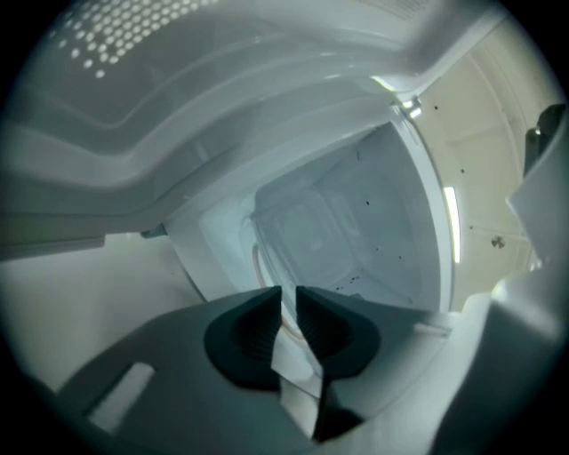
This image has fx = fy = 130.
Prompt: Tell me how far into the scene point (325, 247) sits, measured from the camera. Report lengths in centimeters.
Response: It's 33.9cm away.

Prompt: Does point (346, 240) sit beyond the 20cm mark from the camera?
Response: Yes.

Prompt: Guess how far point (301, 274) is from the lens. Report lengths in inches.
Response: 13.3in, roughly.

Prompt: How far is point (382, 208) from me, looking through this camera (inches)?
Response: I'd say 6.6in.

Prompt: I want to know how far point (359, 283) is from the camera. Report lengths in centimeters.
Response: Close to 29.6cm.

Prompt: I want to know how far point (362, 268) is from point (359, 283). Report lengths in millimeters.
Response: It comes to 41mm.

